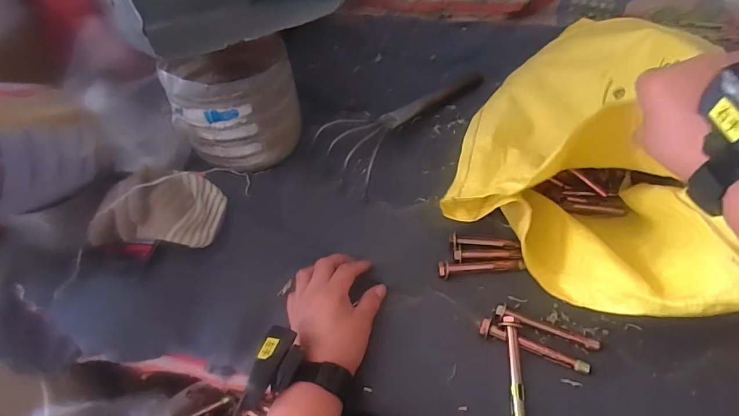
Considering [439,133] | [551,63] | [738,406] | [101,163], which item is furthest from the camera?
[439,133]

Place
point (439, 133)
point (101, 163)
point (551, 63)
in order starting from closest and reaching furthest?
1. point (101, 163)
2. point (551, 63)
3. point (439, 133)

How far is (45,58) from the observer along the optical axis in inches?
31.93

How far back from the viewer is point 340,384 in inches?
14.94

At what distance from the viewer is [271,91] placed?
0.536 metres

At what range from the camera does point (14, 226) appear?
486 millimetres

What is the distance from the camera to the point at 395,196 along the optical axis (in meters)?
0.559

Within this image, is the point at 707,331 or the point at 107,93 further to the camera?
the point at 107,93

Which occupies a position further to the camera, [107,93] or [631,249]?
[107,93]

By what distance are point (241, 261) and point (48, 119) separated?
0.811 feet

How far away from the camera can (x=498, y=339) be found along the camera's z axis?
16.88 inches

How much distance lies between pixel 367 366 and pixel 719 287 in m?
0.296

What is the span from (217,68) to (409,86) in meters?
0.314

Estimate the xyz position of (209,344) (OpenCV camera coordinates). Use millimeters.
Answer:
(-175, 148, 448)

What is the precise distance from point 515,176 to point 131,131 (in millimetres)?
545

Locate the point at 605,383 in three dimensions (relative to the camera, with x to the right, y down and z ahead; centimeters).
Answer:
(22.5, 16.8, 39.3)

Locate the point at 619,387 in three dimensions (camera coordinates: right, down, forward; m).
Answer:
(0.238, 0.170, 0.392)

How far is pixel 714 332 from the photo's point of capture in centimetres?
42.2

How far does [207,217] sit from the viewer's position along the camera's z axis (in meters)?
0.497

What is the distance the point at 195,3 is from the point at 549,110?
0.573 meters

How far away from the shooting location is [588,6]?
817mm

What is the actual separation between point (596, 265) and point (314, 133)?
400 mm
